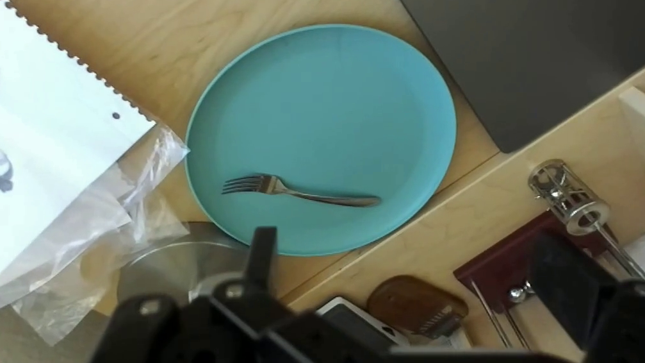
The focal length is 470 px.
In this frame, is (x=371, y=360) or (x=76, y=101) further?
(x=76, y=101)

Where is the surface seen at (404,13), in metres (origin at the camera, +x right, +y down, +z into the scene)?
(0.070, -0.143, 0.406)

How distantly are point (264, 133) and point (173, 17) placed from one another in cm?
12.9

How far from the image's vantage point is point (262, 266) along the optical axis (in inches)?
5.08

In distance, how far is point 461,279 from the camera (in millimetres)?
599

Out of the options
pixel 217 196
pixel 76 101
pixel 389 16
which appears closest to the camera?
pixel 76 101

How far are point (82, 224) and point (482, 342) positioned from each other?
0.561m

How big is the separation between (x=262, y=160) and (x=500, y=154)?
0.847 ft

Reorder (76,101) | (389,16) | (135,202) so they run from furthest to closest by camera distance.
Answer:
(135,202), (389,16), (76,101)

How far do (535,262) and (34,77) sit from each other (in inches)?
14.50

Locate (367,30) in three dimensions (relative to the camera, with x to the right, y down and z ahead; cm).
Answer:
(3.7, -12.5, 39.2)

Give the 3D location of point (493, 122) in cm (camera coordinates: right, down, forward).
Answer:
(17.0, -5.9, 47.1)

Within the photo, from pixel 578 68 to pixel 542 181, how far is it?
12.8cm

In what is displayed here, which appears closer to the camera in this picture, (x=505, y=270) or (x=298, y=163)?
(x=298, y=163)

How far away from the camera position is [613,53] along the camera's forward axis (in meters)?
0.449

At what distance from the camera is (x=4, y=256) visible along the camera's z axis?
0.421 meters

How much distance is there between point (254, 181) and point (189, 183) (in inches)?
2.52

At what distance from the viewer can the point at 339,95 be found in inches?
17.26

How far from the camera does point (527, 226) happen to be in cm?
57.0

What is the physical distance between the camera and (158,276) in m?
0.497

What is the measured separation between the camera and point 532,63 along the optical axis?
0.439 metres

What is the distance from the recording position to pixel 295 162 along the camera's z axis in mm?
475
